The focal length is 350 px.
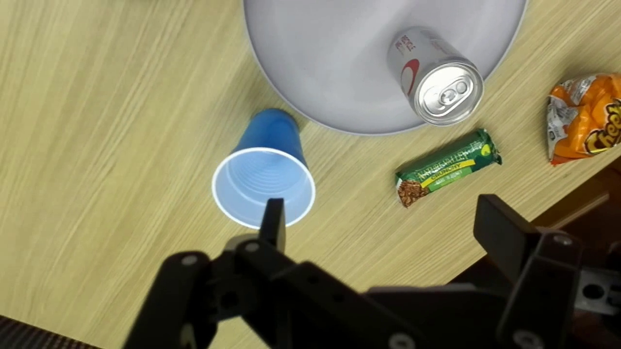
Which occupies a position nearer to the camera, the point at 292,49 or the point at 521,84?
the point at 292,49

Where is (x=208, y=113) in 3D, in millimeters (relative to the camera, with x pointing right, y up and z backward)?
(-120, 66, -404)

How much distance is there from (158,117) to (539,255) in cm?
40.1

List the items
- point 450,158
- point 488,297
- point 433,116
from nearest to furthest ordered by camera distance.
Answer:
point 488,297, point 433,116, point 450,158

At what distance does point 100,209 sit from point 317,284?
0.49m

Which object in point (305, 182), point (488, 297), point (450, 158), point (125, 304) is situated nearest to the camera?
point (488, 297)

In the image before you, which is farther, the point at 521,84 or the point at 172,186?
the point at 172,186

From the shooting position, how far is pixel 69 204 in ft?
1.56

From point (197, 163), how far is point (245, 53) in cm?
15.3

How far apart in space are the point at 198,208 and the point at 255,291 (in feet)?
1.30

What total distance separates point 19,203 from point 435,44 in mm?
548

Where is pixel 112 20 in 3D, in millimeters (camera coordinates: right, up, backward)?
(-199, 149, -351)

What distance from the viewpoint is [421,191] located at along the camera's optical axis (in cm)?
43.5

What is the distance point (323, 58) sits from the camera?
369mm

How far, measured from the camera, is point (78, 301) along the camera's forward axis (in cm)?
58.4

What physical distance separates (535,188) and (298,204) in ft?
1.07

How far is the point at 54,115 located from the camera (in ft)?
1.33

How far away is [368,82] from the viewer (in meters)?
0.38

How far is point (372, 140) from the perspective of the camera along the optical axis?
42.3 cm

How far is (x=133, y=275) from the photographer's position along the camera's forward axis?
1.801ft

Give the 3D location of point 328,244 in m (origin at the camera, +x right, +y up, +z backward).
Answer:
(0.021, -0.108, -0.515)

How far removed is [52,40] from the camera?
36.1cm

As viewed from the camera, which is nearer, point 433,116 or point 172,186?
point 433,116
